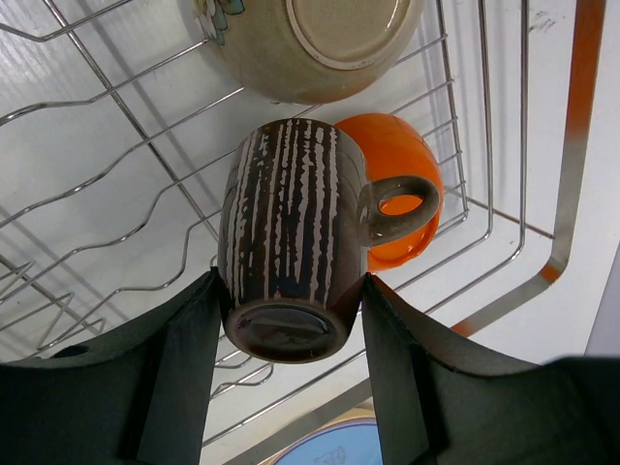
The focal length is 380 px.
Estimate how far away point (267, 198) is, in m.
0.13
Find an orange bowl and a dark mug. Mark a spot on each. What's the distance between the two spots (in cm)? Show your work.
Orange bowl: pixel (394, 150), depth ≈ 23.4 cm
Dark mug: pixel (302, 217), depth ≈ 12.4 cm
Difference in the image plane ≈ 7.2 cm
Depth difference = 23.4 - 12.4 = 11.0 cm
Total distance = √(difference in the image plane² + depth difference²) = √(7.2² + 11.0²) = 13.1 cm
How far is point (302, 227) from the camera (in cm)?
12.3
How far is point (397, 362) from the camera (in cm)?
8.8
